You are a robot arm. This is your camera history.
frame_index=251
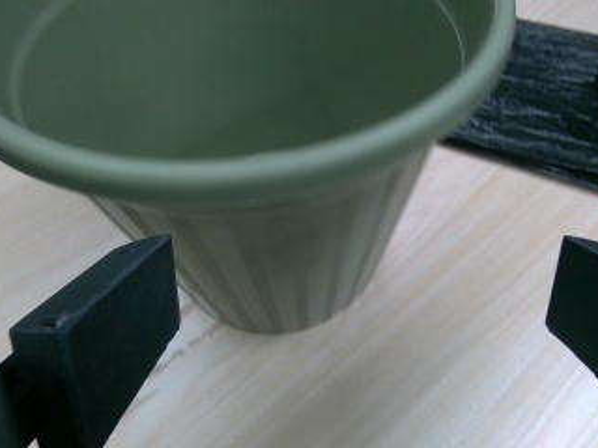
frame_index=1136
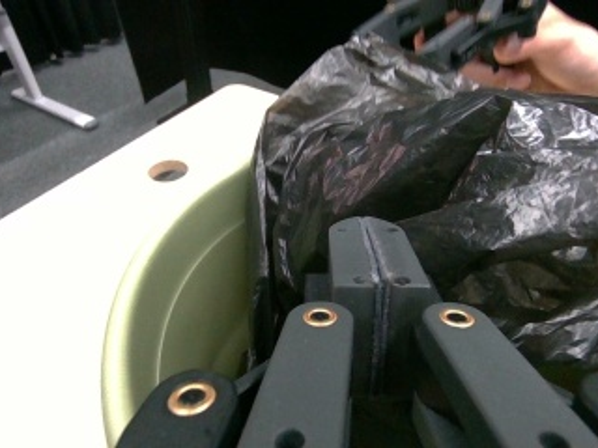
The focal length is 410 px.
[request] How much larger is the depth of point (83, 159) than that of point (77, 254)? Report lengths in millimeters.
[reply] 1193
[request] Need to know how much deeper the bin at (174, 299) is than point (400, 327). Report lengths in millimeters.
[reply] 102
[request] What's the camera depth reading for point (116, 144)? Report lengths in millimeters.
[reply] 1693
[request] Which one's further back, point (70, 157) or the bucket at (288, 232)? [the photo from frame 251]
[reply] bucket at (288, 232)
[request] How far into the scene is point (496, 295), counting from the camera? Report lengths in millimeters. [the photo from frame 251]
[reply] 287
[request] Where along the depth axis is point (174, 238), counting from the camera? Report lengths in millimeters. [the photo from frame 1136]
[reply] 181
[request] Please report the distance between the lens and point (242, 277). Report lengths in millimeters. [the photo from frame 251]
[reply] 187
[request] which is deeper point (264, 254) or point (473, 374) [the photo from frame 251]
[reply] point (473, 374)
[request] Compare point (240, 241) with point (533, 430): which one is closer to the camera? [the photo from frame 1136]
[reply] point (533, 430)
